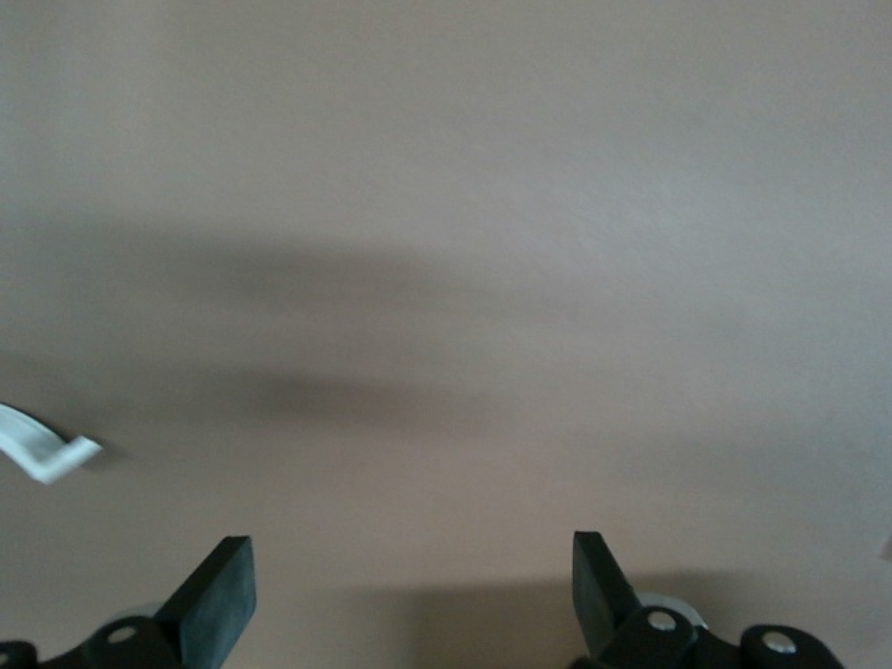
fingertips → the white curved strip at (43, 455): 0.285 m
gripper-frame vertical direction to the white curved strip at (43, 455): down
